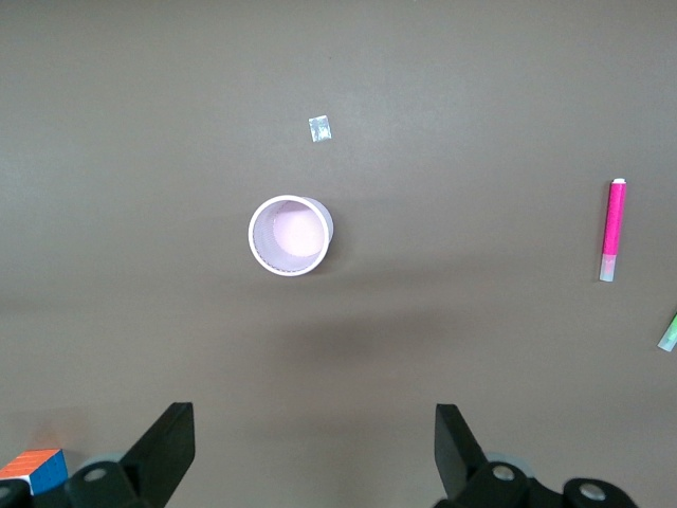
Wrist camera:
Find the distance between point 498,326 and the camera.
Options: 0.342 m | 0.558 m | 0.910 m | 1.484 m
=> 0.558 m
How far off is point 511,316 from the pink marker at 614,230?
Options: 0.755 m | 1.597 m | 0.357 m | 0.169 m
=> 0.169 m
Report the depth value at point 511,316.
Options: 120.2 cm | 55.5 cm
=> 55.5 cm
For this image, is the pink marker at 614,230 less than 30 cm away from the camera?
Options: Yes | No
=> No
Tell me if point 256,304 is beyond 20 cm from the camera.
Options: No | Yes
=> Yes
